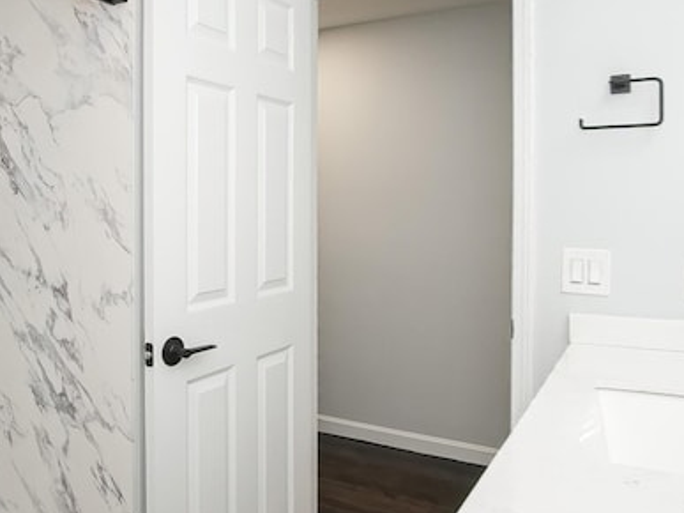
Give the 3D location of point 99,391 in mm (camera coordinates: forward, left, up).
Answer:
(1715, 678, -375)

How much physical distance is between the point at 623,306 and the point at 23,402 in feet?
5.97

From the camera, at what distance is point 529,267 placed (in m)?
1.89

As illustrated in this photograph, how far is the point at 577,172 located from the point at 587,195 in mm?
75

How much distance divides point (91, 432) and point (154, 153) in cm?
82

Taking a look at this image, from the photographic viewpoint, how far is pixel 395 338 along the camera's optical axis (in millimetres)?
3448

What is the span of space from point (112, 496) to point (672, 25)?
202cm

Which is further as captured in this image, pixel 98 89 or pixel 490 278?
pixel 490 278

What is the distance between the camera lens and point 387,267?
3.44 metres

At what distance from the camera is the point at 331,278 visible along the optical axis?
142 inches

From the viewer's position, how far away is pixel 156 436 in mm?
1619

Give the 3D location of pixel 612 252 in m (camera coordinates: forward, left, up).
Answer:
(1.79, -0.78, 0.02)

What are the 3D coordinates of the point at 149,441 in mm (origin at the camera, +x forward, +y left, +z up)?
(1624, 508, -483)

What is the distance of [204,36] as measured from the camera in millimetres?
1668

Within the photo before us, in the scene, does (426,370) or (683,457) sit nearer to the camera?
(683,457)

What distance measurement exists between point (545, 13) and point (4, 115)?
5.59 ft

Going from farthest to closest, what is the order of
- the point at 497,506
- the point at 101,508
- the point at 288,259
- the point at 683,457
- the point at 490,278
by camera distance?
the point at 490,278
the point at 288,259
the point at 101,508
the point at 683,457
the point at 497,506

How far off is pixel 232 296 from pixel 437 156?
1.77 meters

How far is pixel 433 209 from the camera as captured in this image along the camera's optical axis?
10.8 ft

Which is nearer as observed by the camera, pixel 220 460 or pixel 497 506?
pixel 497 506

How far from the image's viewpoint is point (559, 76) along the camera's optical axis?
1.82 metres

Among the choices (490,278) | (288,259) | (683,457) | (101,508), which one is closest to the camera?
(683,457)

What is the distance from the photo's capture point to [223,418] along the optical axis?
1.84 metres
